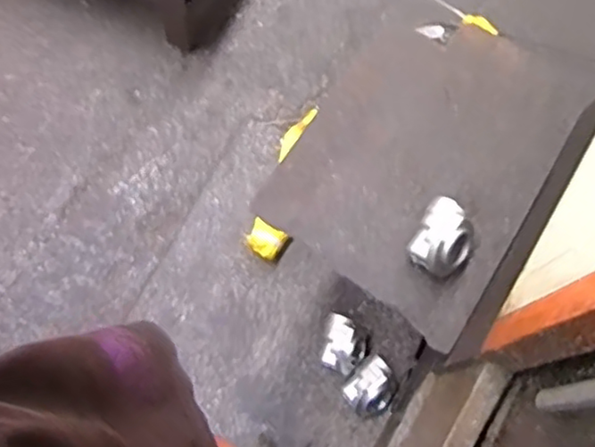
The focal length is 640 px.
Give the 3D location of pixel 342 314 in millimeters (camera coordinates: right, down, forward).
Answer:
(98, 201, 1413)

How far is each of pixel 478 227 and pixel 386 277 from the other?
0.20m

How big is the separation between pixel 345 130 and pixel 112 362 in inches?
38.54

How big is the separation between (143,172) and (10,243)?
0.38 metres

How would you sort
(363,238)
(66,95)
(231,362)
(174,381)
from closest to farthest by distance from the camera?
1. (174,381)
2. (363,238)
3. (231,362)
4. (66,95)

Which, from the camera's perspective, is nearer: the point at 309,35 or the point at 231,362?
the point at 231,362

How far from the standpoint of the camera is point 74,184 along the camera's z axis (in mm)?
1636

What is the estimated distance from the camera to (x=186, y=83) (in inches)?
70.62

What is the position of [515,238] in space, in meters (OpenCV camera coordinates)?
(0.386, 0.027, 1.156)

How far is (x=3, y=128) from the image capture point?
169.9cm

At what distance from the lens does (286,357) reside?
1392mm

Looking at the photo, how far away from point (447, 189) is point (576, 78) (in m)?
0.83

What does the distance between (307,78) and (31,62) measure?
2.471 ft

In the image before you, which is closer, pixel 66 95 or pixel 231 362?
pixel 231 362

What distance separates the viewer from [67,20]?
182.2 centimetres

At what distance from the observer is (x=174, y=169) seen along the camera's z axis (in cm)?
169.6

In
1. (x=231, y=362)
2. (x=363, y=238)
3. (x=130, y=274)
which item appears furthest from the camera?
(x=130, y=274)

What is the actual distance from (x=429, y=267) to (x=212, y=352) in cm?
55.7

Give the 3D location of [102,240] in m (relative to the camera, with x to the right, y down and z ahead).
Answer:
(-0.500, 0.043, 1.614)

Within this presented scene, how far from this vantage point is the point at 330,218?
1110 mm

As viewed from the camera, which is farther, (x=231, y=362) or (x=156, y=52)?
(x=156, y=52)

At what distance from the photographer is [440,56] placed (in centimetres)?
131.6

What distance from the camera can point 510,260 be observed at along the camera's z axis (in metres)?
1.14
